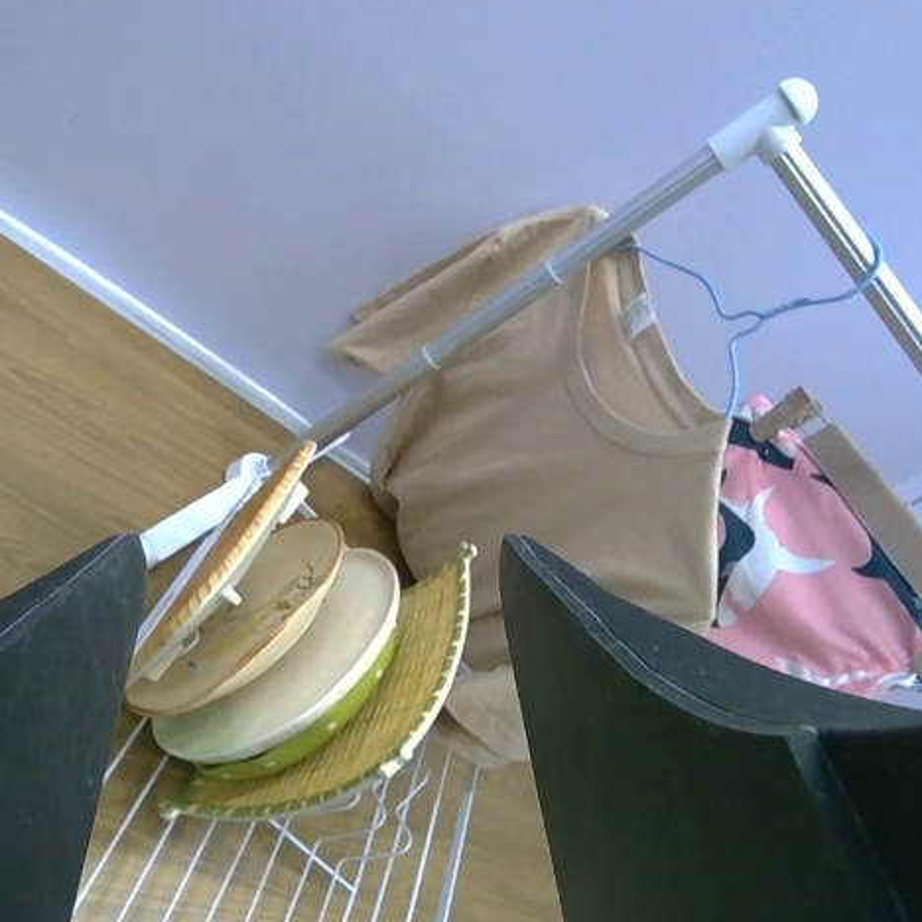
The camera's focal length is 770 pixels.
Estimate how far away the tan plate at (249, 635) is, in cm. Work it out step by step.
Actual span ~ 17.2 cm
Edges: (163, 714), (340, 529)
Span in pixels = sqrt((340 - 163)**2 + (714 - 529)**2) = 256 px
Distance from the camera = focal length * actual span / span in pixels = 770 * 17.2 / 256 = 51.7 cm
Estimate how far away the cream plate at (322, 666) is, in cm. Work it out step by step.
Actual span ~ 18.2 cm
Edges: (193, 759), (397, 579)
Span in pixels = sqrt((397 - 193)**2 + (759 - 579)**2) = 272 px
Distance from the camera = focal length * actual span / span in pixels = 770 * 18.2 / 272 = 51.5 cm
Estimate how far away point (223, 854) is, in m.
0.569
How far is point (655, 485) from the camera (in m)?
0.578
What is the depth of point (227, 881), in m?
0.561
